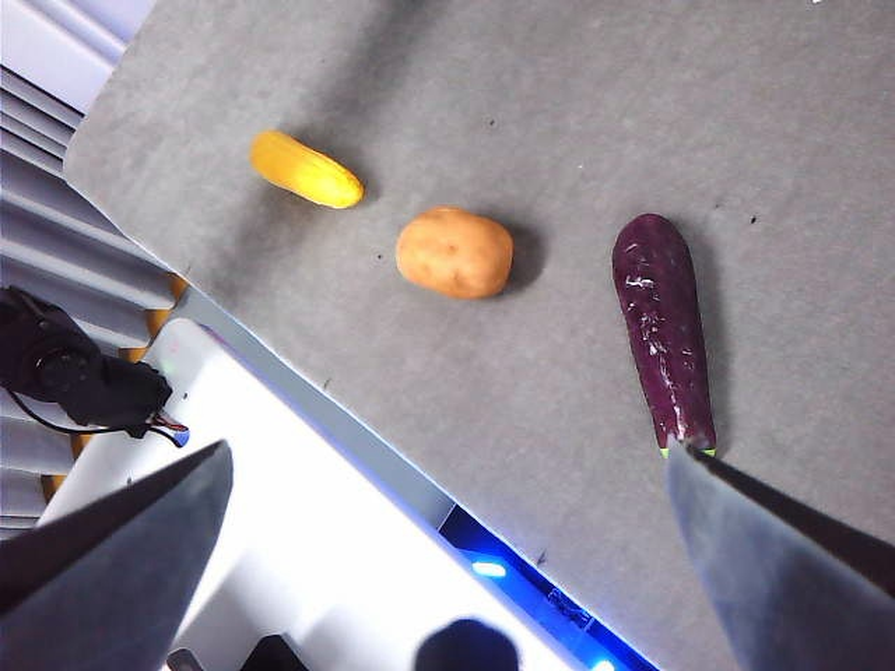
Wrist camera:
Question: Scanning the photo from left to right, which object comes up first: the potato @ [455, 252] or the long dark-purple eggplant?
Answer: the potato

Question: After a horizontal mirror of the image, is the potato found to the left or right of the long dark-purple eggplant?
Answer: right

